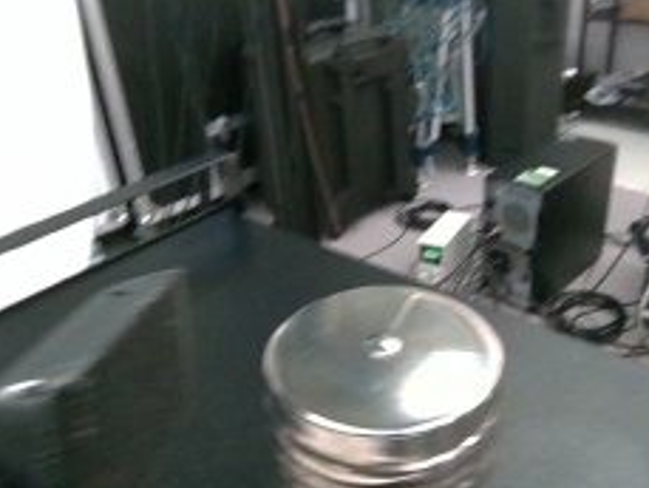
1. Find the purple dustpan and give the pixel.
not visible
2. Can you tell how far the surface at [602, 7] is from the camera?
2.75 meters
